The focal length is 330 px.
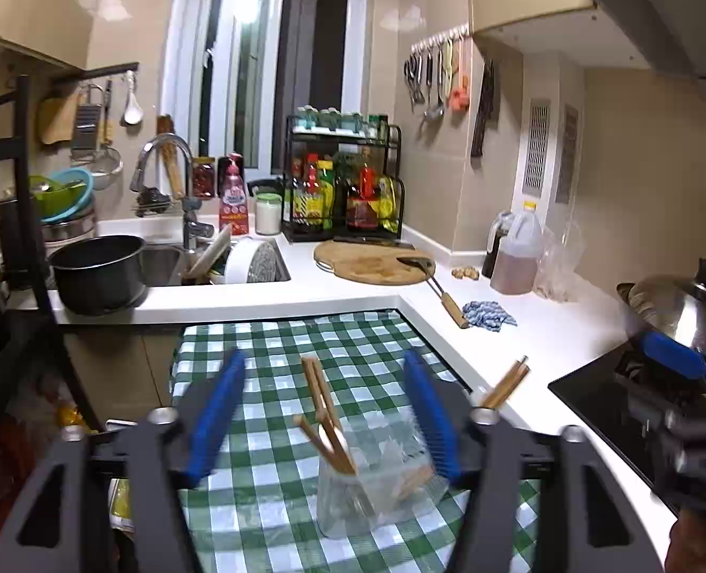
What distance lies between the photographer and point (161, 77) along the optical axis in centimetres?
82.6

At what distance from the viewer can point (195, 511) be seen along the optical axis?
277 millimetres

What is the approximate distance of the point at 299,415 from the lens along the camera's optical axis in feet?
1.496

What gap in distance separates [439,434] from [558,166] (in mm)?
957

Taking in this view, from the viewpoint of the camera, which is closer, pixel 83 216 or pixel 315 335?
pixel 315 335

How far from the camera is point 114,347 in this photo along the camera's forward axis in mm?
581

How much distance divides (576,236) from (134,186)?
1.170 m

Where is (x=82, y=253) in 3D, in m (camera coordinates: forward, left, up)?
(0.548, 0.607, 0.067)

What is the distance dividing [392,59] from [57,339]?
4.626ft

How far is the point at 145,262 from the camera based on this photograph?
820mm

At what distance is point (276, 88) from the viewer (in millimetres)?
1052

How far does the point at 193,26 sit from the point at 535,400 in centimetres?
152.9

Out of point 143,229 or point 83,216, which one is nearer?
point 83,216

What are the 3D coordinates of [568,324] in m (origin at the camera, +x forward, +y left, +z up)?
(0.672, -0.529, -0.100)

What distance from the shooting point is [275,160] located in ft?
3.792

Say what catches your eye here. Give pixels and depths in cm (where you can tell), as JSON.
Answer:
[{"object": "clear plastic container", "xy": [368, 486]}, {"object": "green checked cloth", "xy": [283, 343], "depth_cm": 62.2}, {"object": "white counter", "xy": [537, 332], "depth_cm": 63.1}, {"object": "cutting board", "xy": [372, 261], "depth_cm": 89.4}, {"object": "blue rag", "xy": [487, 314], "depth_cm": 64.2}]

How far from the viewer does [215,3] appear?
2.707ft
